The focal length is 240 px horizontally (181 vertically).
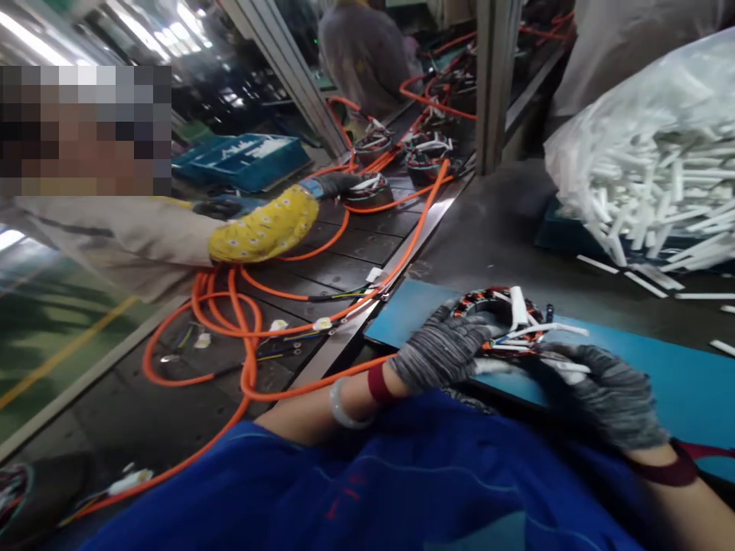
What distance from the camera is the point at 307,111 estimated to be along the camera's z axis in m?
0.75

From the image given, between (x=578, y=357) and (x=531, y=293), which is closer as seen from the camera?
(x=578, y=357)

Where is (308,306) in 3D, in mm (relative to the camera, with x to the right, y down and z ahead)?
(-118, 84, 515)

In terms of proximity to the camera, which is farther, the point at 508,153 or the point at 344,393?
the point at 508,153

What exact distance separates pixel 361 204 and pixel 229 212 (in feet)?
1.54

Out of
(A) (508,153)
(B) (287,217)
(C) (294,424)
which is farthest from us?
(A) (508,153)

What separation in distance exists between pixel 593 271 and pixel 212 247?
704 mm

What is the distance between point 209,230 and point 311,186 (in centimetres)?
23.3

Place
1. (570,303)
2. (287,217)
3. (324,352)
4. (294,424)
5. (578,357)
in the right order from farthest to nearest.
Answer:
1. (287,217)
2. (324,352)
3. (570,303)
4. (294,424)
5. (578,357)

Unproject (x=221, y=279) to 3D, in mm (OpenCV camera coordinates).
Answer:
(-381, 13, 701)

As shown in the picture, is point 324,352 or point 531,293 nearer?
point 531,293

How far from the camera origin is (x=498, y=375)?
0.30 m

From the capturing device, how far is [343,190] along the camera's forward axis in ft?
1.82

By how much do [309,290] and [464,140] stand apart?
693 mm

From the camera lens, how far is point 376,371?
0.28 metres

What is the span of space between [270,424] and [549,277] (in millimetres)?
484

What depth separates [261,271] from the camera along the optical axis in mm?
633

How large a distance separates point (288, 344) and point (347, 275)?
20.8cm

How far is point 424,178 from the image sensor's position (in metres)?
0.62

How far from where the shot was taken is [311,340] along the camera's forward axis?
452 millimetres

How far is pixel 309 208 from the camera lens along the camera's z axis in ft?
1.77

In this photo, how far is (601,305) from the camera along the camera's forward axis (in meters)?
0.31

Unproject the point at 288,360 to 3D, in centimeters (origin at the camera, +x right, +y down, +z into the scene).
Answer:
(-13.8, 20.3, 45.5)
